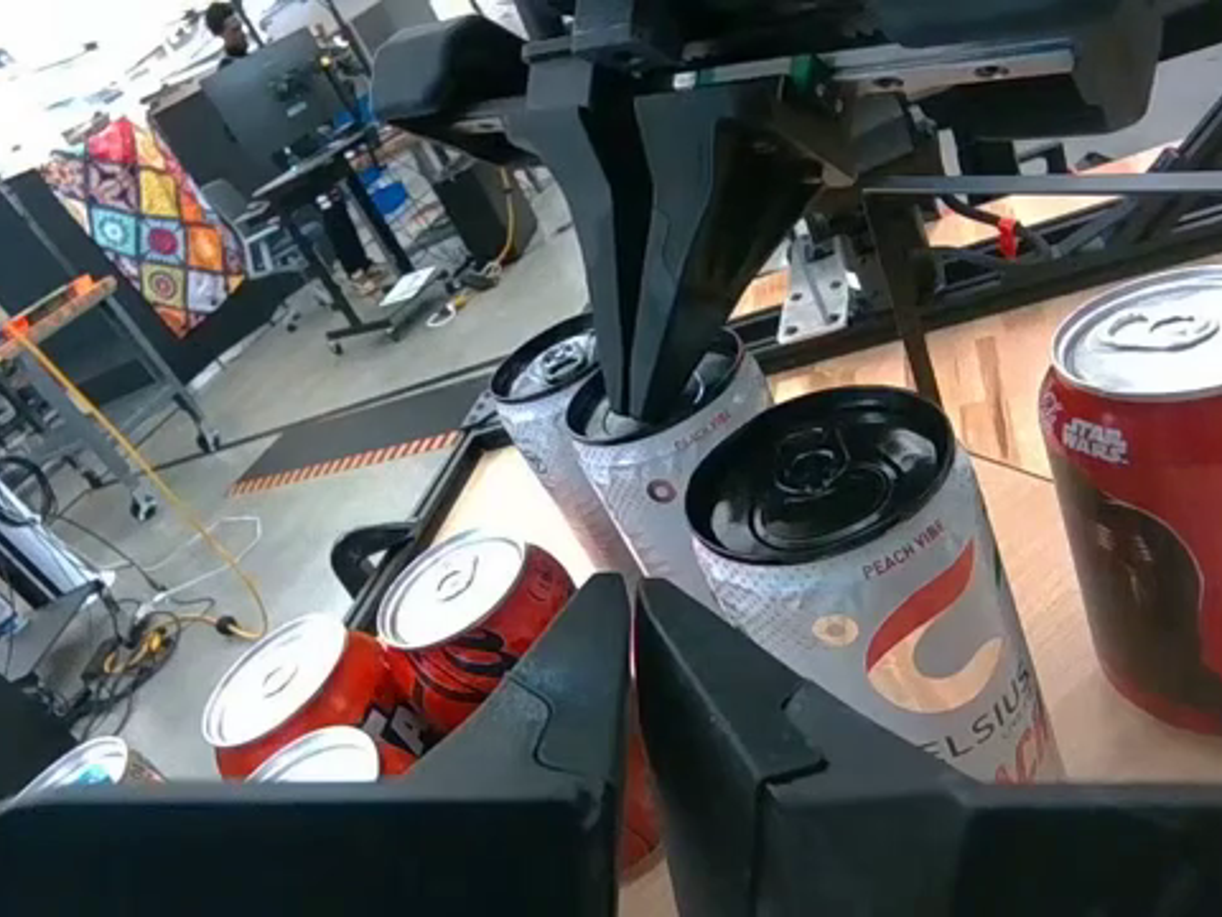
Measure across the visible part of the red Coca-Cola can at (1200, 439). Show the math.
Real size ~ 12.9 cm
Edges: (1200, 268), (1200, 732)
Size in the image = 732 - 268 = 464 px
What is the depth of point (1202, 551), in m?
0.195
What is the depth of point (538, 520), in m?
0.597
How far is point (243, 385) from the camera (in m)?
5.033
